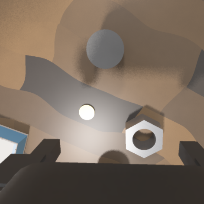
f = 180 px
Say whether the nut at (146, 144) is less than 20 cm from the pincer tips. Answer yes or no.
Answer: yes
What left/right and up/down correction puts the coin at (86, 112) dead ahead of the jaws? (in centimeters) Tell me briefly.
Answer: 3.7 cm left and 0.3 cm up to line up with the coin at (86, 112).
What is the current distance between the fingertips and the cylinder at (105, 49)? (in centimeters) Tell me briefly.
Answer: The cylinder at (105, 49) is 7.8 cm away.
